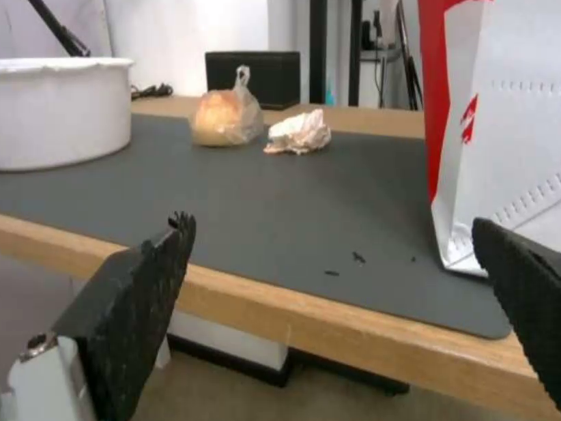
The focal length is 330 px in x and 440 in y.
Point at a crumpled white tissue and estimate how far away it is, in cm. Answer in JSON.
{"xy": [298, 133], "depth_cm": 46.5}
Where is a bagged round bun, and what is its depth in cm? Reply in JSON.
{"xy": [224, 117], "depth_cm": 48.2}
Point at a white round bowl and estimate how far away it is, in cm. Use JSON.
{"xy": [50, 108], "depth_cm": 38.8}
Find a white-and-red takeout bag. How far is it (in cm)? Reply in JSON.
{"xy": [545, 119], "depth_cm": 18.7}
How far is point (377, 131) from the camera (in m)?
0.594
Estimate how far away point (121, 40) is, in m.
1.014
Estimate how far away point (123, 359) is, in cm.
7.9
